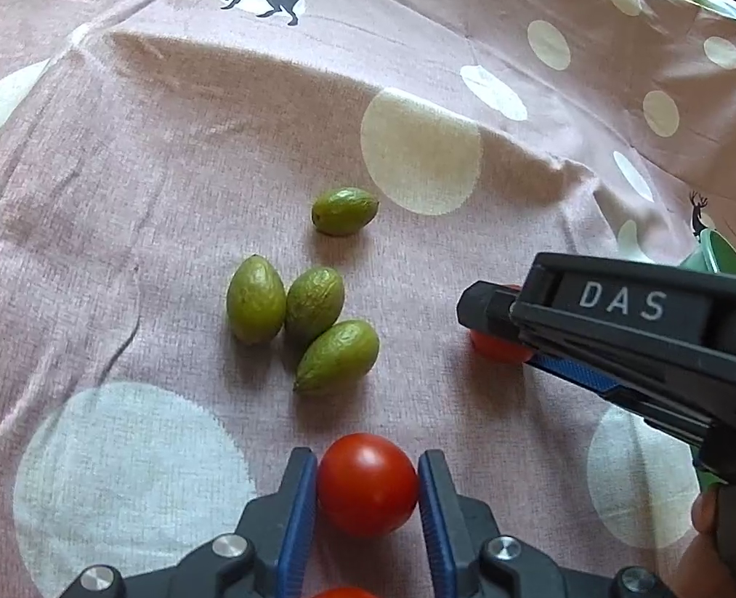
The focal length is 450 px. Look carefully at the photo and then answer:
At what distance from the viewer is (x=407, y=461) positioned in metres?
0.113

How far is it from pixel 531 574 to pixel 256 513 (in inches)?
2.31

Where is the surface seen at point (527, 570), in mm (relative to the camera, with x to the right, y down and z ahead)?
(28, 47, 64)

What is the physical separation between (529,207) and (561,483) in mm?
143

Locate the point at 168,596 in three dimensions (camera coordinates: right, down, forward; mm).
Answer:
(-33, 48, 56)

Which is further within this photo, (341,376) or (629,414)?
(629,414)

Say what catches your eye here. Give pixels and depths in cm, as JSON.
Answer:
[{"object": "red cherry tomato", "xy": [367, 485], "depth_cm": 10.2}, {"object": "cloth", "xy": [81, 203], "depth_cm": 11.6}]

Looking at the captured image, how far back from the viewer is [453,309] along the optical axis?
0.180 meters

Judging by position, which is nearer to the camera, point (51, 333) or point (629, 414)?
point (51, 333)

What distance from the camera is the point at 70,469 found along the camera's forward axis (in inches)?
3.40

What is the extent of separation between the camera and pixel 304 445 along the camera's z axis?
0.411 ft

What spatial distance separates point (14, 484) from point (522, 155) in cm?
25.6

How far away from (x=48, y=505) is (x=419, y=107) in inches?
8.38

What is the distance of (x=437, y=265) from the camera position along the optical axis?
0.188 m

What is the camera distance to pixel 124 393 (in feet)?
0.346

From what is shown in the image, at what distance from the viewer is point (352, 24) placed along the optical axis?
0.284 metres

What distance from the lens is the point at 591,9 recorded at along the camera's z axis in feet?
1.432

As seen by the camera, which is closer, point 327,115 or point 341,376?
point 341,376
